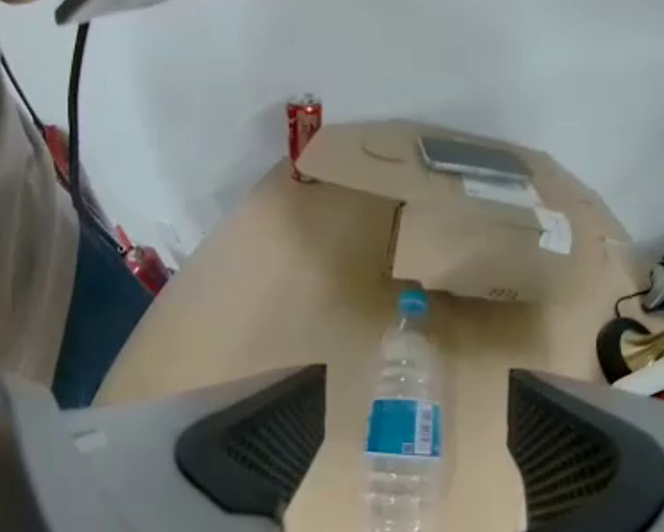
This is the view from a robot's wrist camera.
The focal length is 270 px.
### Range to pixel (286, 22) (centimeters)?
32.8 centimeters

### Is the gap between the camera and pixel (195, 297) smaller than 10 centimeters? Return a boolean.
false

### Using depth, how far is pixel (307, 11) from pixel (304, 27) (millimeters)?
24 millimeters

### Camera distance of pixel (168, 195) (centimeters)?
65.5 centimeters

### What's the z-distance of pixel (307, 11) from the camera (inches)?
12.1 inches

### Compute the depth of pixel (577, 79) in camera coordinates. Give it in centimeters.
21.8 centimeters

